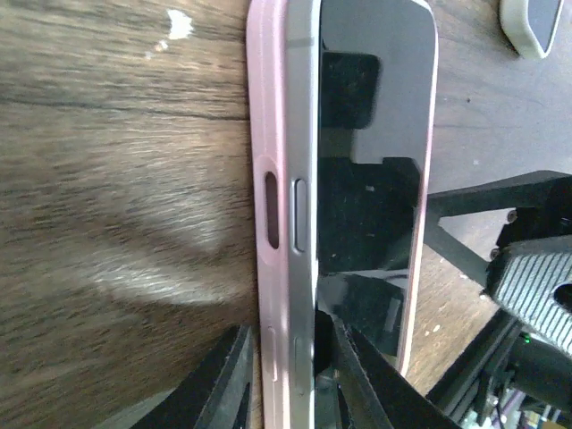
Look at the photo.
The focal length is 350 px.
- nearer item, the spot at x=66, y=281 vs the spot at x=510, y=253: the spot at x=66, y=281
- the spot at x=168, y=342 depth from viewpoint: 81 millimeters
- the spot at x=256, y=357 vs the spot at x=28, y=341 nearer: the spot at x=28, y=341
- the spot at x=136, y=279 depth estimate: 72 millimeters
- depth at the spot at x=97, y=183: 63 millimeters
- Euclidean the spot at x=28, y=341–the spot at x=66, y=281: 12 millimeters
